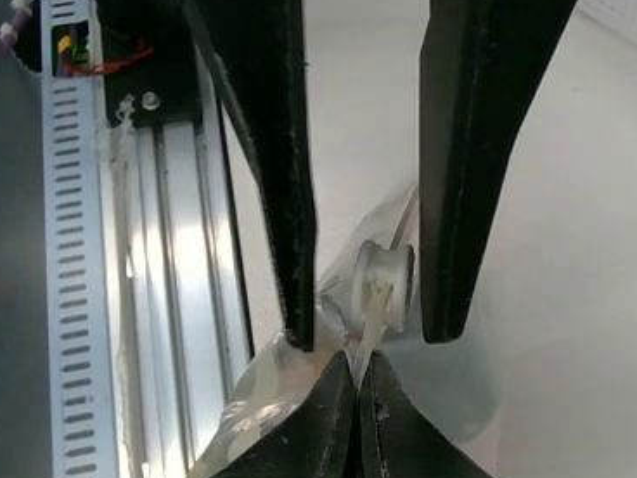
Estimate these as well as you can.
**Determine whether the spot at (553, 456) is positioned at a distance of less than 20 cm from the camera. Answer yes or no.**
no

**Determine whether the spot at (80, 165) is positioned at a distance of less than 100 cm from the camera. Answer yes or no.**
yes

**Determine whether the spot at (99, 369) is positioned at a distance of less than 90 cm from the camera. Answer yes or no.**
yes

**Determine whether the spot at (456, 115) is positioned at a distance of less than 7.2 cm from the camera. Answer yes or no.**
no

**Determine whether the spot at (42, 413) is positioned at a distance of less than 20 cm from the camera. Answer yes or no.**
no

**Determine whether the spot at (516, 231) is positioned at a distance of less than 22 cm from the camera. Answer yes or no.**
no

